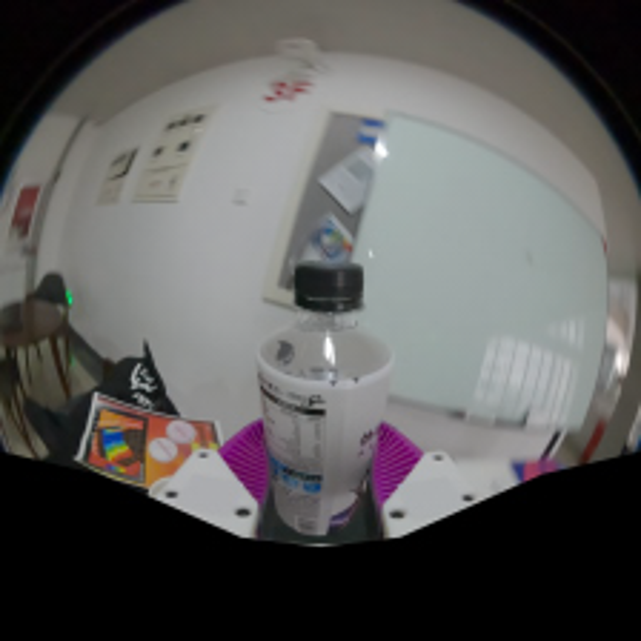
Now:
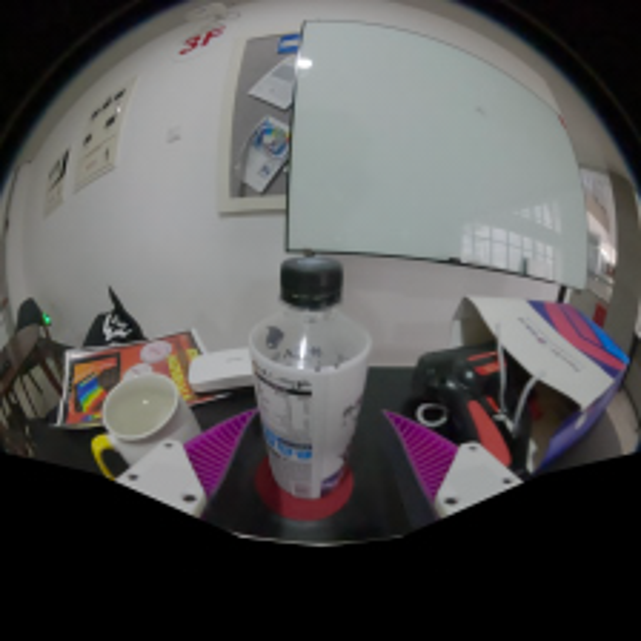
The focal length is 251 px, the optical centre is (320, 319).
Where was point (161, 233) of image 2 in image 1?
[205, 291]
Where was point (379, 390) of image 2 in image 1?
[357, 522]
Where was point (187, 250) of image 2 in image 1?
[224, 318]
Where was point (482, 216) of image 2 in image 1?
[499, 372]
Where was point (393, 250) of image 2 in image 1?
[409, 395]
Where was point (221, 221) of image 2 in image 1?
[264, 308]
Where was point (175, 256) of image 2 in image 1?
[212, 318]
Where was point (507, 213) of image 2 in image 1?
[524, 368]
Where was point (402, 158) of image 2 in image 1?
[442, 310]
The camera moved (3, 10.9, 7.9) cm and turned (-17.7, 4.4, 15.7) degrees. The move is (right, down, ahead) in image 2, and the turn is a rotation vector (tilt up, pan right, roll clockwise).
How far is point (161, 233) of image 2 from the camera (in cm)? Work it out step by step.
In image 1: (205, 291)
Lens distortion: too large to triangulate
Depth by eye ≈ 96.8 cm
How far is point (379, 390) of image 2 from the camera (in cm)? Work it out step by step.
In image 1: (357, 522)
Lens distortion: too large to triangulate
Depth by eye ≈ 31.8 cm
